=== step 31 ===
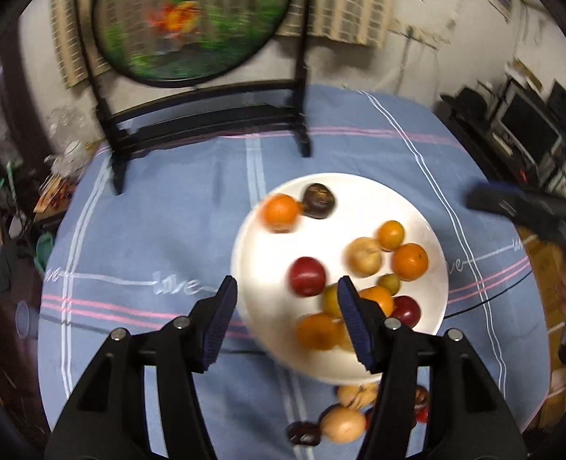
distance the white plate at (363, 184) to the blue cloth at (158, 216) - 11.4 in
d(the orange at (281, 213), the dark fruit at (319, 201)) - 2.2 in
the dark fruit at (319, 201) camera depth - 10.6 in
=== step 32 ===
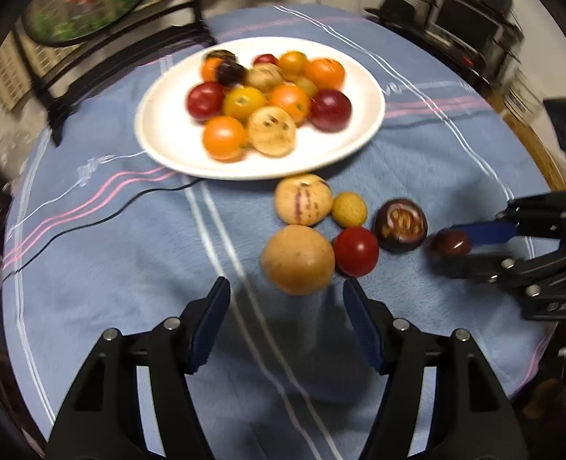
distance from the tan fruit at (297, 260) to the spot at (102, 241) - 6.8 in
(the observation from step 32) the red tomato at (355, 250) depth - 5.1 in
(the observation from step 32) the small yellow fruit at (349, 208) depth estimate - 5.8 in
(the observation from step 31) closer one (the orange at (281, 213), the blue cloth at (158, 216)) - the orange
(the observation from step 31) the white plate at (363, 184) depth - 11.4 in
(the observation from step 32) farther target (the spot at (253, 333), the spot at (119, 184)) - the spot at (119, 184)
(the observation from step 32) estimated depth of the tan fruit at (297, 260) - 4.9 in
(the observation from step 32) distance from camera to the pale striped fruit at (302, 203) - 5.5 in
